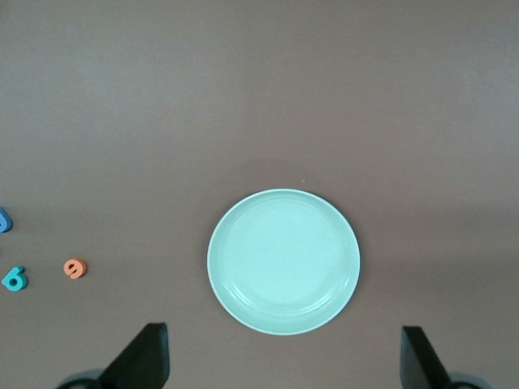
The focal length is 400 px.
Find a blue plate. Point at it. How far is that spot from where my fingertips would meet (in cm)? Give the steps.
Where the fingertips would meet: pixel (288, 335), depth ≈ 16.4 cm
Blue plate: pixel (283, 256), depth ≈ 53.7 cm
Ahead = object depth − fingertip depth = 53.7 − 16.4 = 37.3 cm
Right of the fingertips ≈ -3.1 cm
Down from the fingertips ≈ 2.9 cm
Straight-line distance = √(ahead² + right² + down²) = √(37.3² + (-3.1)² + 2.9²) = 37.5 cm
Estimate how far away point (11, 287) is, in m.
0.534
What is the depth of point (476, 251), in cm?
54.3
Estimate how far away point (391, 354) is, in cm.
56.3
